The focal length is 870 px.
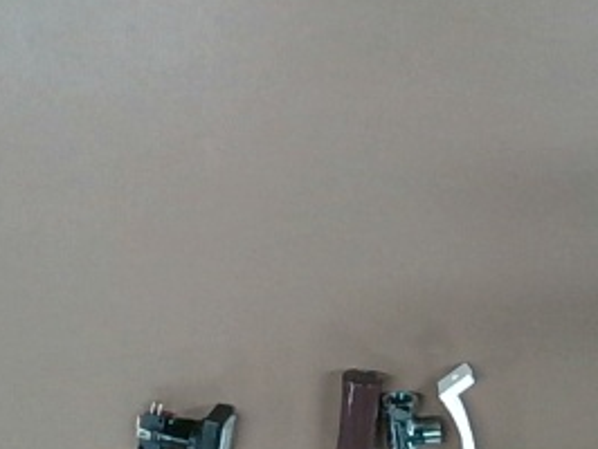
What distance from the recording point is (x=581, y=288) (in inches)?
23.22

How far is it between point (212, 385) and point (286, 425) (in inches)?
2.34

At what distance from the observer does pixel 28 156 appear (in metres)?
0.58

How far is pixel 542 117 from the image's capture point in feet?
1.87

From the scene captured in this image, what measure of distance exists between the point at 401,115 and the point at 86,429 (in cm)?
30.8

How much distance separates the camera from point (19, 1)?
22.31 inches

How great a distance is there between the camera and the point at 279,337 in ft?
1.97

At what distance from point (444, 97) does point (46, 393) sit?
13.36 inches

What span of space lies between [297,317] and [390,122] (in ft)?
0.48

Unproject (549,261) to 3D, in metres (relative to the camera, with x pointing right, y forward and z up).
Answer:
(0.172, 0.587, -0.025)

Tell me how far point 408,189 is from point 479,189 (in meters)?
0.05

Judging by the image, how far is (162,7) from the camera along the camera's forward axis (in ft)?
1.85

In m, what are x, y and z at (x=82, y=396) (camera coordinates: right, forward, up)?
(-0.150, 0.612, -0.119)

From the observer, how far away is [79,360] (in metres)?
0.61

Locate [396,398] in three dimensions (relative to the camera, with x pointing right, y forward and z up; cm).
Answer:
(6.8, 59.5, -12.0)

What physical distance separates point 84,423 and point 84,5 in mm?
283

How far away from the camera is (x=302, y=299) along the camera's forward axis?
1.955 ft

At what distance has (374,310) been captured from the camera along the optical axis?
596 mm
